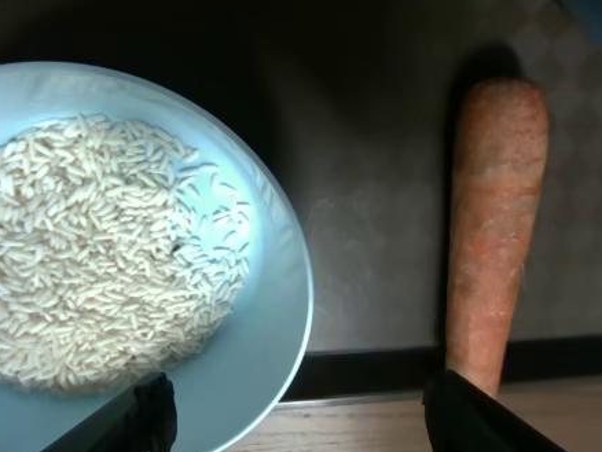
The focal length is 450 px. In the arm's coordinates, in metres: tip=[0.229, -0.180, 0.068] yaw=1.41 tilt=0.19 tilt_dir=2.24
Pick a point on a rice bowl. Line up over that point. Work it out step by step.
Rice bowl: pixel (282, 304)
Where the gripper would land: (274, 300)
Gap right in the picture ~ 0.002 m
Gap up in the picture ~ -0.002 m
Picture right, in the arm's axes = (cos(yaw), sin(yaw)) = (cos(1.41), sin(1.41)) = (0.160, 0.987)
Picture up, in the arm's axes = (-sin(yaw), cos(yaw)) = (-0.987, 0.160)
Move = gap right * picture right + gap up * picture up = 0.002 * (0.160, 0.987) + (-0.002) * (-0.987, 0.160) = (0.002, 0.002) m
Target = tip + move = (0.229, -0.180) + (0.002, 0.002) = (0.231, -0.178) m
Distance to move = sqrt(0.002**2 + 0.002**2) = 0.003 m
Lined up before the move (within 0.02 m)? 0.003 < 0.02, so yes
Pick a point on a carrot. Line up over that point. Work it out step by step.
Carrot: pixel (492, 223)
Where the gripper would land: (274, 300)
Gap right in the picture ~ 0.069 m
Gap up in the picture ~ 0.022 m
Picture right, in the arm's axes = (cos(yaw), sin(yaw)) = (cos(1.41), sin(1.41)) = (0.160, 0.987)
Picture up, in the arm's axes = (-sin(yaw), cos(yaw)) = (-0.987, 0.160)
Move = gap right * picture right + gap up * picture up = 0.069 * (0.160, 0.987) + 0.022 * (-0.987, 0.160) = (-0.011, 0.072) m
Target = tip + move = (0.229, -0.180) + (-0.011, 0.072) = (0.218, -0.108) m
Distance to move = sqrt((-0.011)**2 + 0.072**2) = 0.073 m
Lined up before the move (within 0.02 m)? 0.073 >= 0.02, so no
